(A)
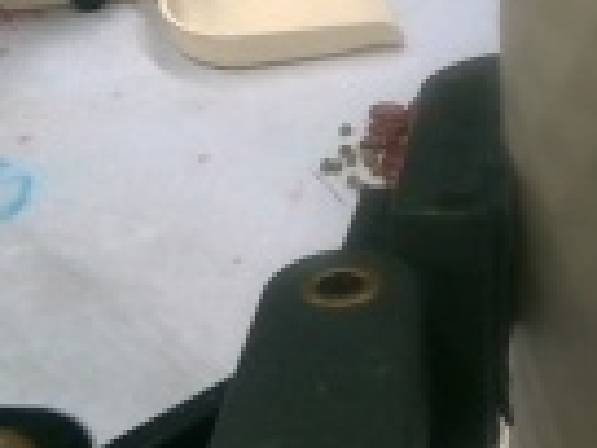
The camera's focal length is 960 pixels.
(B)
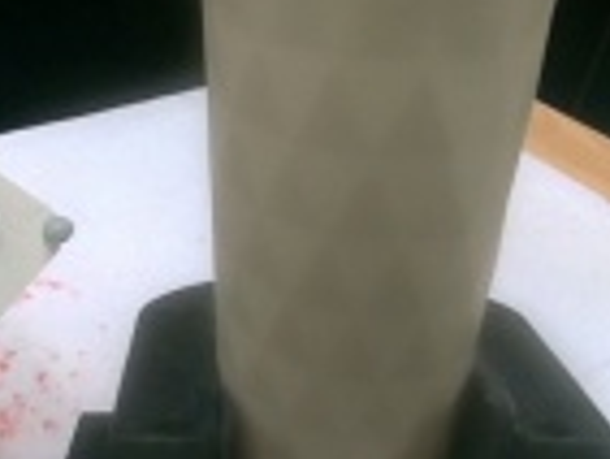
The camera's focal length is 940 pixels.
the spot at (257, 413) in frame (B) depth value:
0.083 m
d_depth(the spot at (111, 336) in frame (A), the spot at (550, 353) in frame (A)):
0.229 m
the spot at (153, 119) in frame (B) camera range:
0.506 m
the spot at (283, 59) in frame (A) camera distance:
0.430 m
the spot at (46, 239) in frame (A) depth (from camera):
0.360 m
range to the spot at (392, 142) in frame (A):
0.381 m
